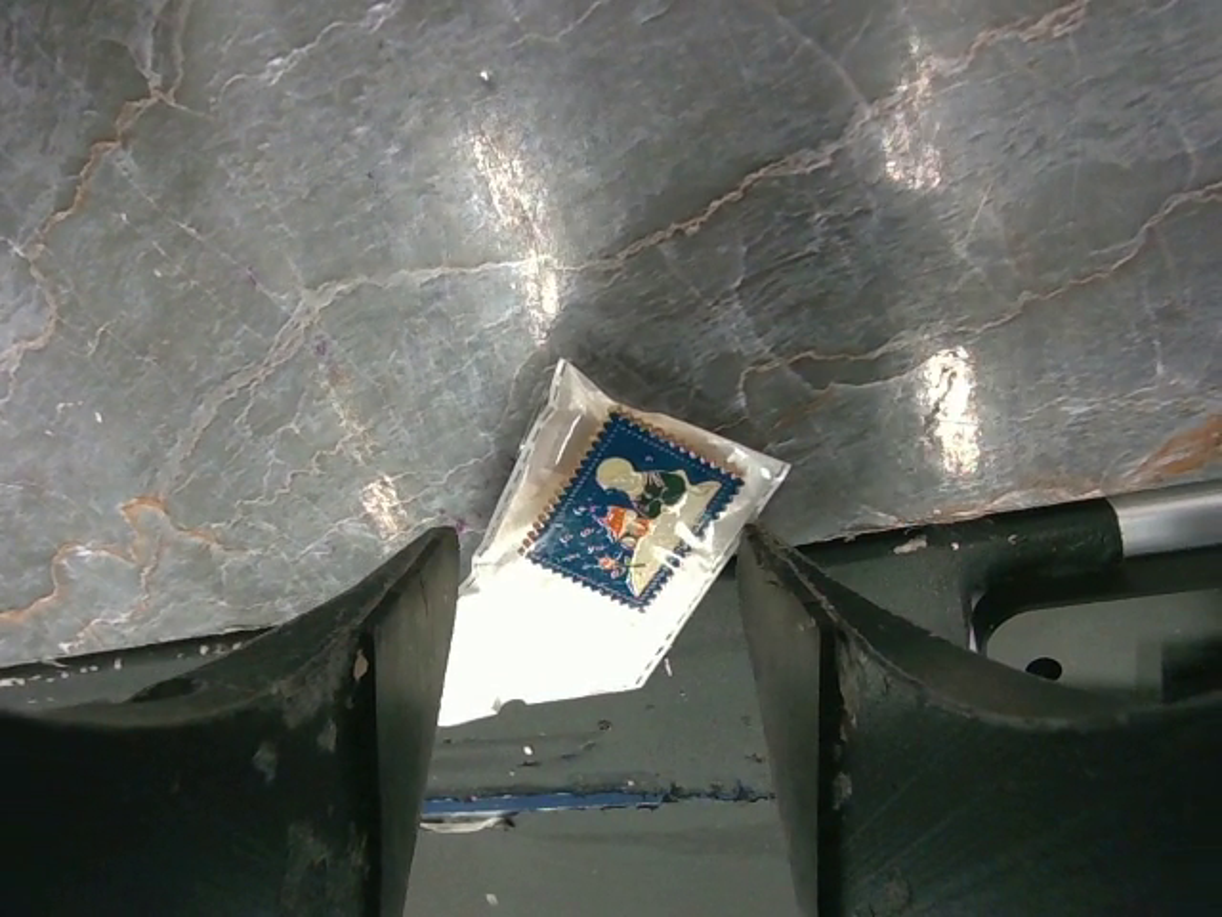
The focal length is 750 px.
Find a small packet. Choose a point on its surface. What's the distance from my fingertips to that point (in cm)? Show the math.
Where the fingertips would meet: at (596, 551), depth: about 14.9 cm
Small packet: at (625, 507), depth: about 14.5 cm
Ahead = object depth - fingertip depth = 14.5 - 14.9 = -0.4 cm
Right of the fingertips: about 0.6 cm
Down from the fingertips: about -0.9 cm
Distance = sqrt(ahead^2 + right^2 + down^2) = sqrt((-0.4)^2 + 0.6^2 + (-0.9)^2) = 1.2 cm
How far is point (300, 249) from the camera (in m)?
0.14
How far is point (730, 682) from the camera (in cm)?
16.6
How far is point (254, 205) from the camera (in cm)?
14.0
